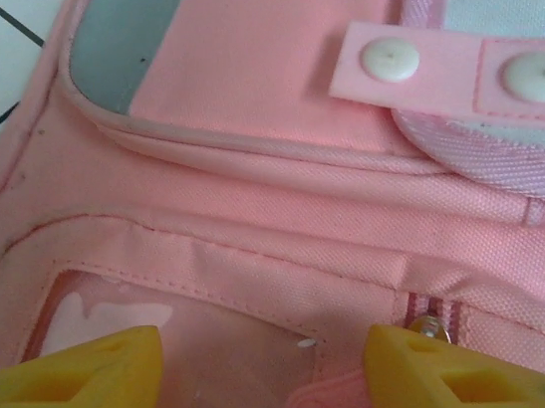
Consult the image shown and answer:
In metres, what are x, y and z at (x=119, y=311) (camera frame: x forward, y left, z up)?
(0.116, 0.046, -0.033)

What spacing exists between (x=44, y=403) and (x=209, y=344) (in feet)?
0.165

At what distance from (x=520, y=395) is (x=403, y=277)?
0.114ft

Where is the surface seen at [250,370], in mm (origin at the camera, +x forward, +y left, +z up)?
(102, 6, -44)

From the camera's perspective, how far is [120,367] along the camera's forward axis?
70 mm

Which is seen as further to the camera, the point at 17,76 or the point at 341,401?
the point at 17,76

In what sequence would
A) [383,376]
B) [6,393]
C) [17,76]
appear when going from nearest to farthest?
[6,393] → [383,376] → [17,76]

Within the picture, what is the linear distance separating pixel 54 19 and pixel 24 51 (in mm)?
25

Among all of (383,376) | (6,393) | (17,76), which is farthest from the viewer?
(17,76)

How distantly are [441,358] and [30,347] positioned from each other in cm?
11.1

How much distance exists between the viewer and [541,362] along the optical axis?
8.4 cm

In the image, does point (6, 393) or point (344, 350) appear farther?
point (344, 350)

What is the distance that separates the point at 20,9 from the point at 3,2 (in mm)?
13

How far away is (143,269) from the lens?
117mm

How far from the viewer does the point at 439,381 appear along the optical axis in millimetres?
68

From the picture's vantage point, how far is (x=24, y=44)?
0.205 m

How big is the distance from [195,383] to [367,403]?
44 mm

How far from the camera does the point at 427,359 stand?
75 millimetres

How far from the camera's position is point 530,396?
2.50 inches

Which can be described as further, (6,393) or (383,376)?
(383,376)

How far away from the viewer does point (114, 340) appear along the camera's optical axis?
81mm

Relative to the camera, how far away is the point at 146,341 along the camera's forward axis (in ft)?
0.270

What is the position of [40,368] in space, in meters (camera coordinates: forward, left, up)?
(0.069, 0.042, -0.030)
